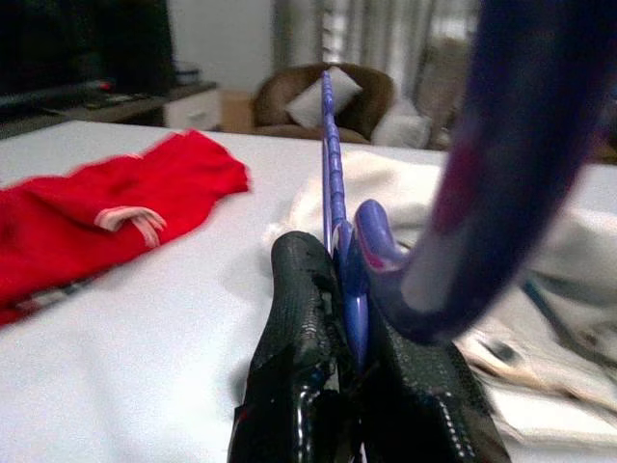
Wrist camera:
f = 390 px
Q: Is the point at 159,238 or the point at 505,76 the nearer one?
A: the point at 505,76
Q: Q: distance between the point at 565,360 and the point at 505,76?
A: approximately 231 millimetres
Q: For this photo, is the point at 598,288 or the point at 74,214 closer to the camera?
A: the point at 598,288
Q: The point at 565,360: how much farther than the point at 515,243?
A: approximately 165 millimetres
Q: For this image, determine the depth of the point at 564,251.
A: approximately 272 millimetres
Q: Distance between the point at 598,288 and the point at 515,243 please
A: approximately 255 millimetres
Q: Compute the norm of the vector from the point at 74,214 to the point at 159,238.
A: approximately 77 millimetres
